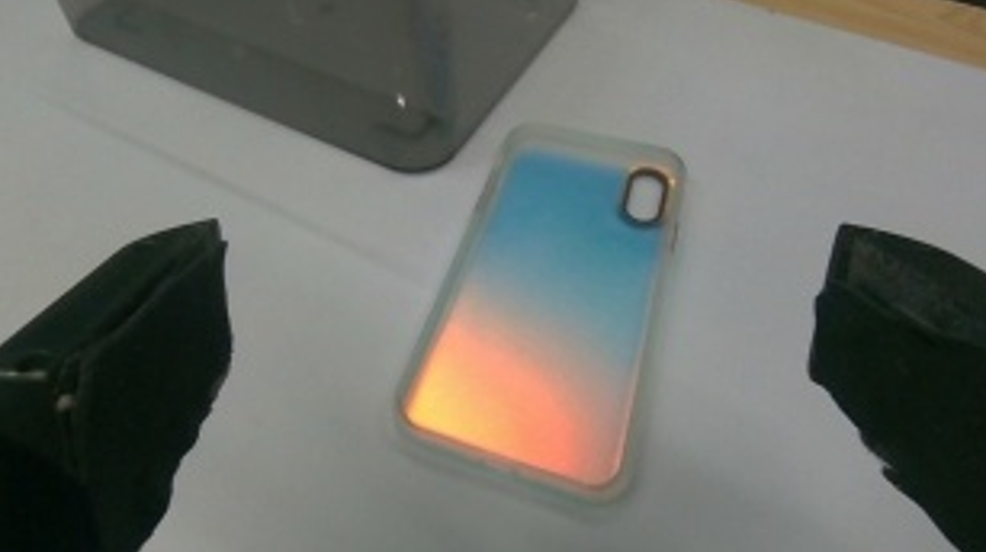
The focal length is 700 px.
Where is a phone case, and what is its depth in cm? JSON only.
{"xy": [550, 309], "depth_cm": 24.8}
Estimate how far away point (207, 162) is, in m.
0.297
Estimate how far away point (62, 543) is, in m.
0.063
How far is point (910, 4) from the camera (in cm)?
40.3
